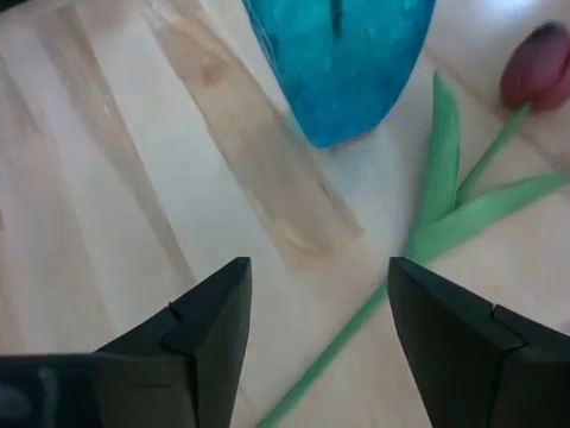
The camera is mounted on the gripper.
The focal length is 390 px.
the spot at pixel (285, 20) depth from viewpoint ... 133 millimetres
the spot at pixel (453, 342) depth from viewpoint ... 71 millimetres
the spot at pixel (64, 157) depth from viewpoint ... 246 millimetres
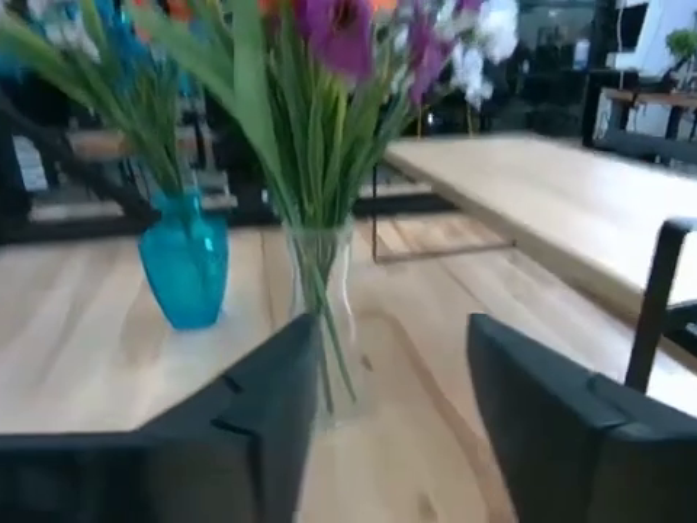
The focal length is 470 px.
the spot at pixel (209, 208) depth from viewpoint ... 711 millimetres
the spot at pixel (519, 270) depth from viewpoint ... 562 millimetres
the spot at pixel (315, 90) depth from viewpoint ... 247 millimetres
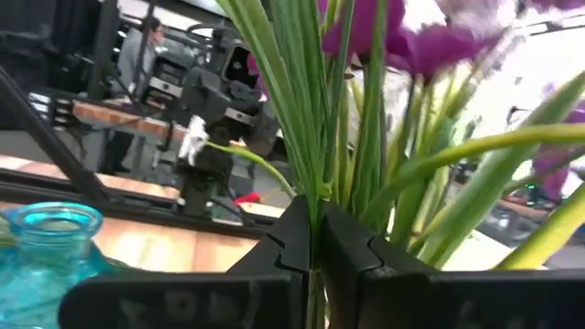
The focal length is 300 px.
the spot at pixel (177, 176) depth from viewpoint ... 479 millimetres
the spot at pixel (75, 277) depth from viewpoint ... 178 millimetres
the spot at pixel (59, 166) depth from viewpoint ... 411 millimetres
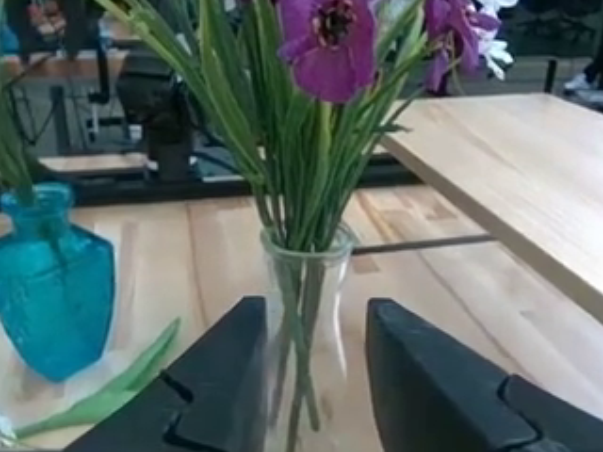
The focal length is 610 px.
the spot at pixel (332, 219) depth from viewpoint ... 284 millimetres
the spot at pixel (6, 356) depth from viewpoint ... 434 millimetres
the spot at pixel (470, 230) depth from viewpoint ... 646 millimetres
